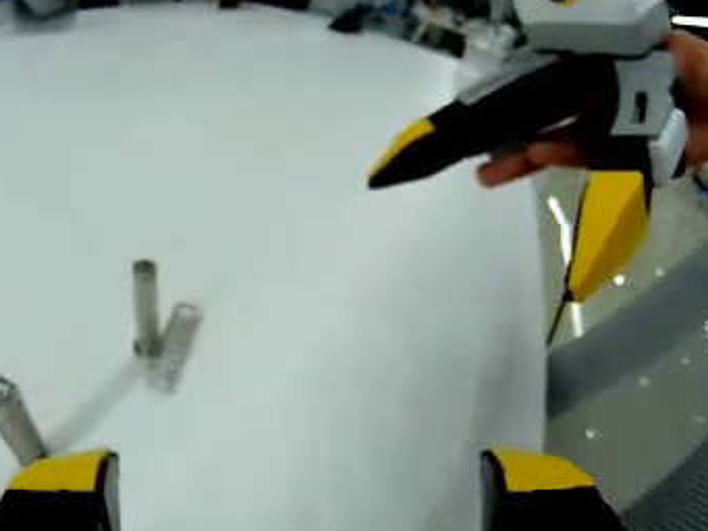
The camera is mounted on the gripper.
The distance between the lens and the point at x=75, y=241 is 253 mm.
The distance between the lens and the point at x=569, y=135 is 208 mm.
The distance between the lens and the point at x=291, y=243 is 320 mm.
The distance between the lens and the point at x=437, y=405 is 241 mm.
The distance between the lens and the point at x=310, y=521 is 168 mm.
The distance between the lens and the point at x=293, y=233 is 331 mm.
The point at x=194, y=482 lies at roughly 166 mm from the camera.
